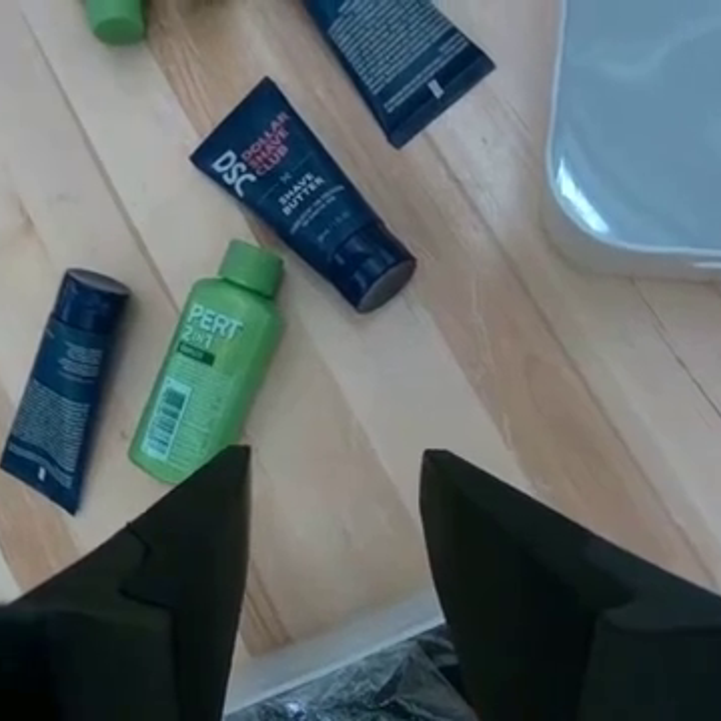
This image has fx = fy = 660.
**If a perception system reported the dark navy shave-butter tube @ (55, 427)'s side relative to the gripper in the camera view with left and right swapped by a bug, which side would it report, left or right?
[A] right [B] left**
[A] right

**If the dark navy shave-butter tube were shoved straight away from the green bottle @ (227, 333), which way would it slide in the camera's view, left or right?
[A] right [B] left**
[B] left

